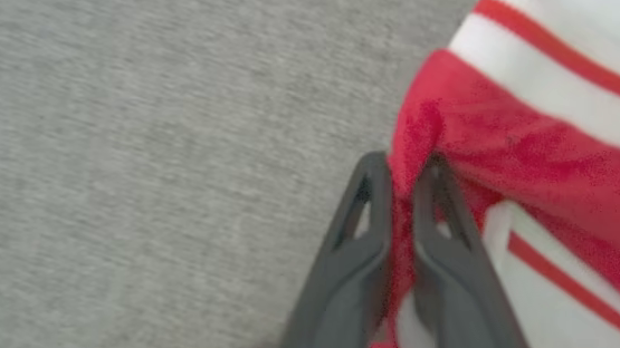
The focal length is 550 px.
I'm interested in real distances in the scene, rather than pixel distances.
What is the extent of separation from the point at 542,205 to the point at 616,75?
33 millimetres

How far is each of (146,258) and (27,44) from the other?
2.47 inches

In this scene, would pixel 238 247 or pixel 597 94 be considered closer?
pixel 597 94

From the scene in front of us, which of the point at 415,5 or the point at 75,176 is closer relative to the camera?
the point at 415,5

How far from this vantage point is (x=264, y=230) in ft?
0.431

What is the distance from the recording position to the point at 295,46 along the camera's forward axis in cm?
12.9

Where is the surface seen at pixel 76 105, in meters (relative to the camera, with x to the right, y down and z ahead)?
(-0.057, -0.017, 0.143)

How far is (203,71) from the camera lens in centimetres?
13.4

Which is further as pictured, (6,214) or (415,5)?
(6,214)

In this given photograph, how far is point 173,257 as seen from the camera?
0.137 m

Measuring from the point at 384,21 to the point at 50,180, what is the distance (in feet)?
0.299

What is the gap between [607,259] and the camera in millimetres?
109

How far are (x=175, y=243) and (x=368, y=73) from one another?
61 mm

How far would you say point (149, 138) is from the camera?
0.138m

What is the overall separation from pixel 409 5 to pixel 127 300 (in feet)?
0.320

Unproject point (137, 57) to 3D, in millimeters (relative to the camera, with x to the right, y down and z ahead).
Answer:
(-41, -29, 139)

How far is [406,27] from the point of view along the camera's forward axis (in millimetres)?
122

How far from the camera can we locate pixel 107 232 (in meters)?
0.142

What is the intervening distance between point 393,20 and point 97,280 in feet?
0.312

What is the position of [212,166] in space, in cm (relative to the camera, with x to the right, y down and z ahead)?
(-2.2, -0.2, 13.4)

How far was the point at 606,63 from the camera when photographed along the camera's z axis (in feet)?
0.355
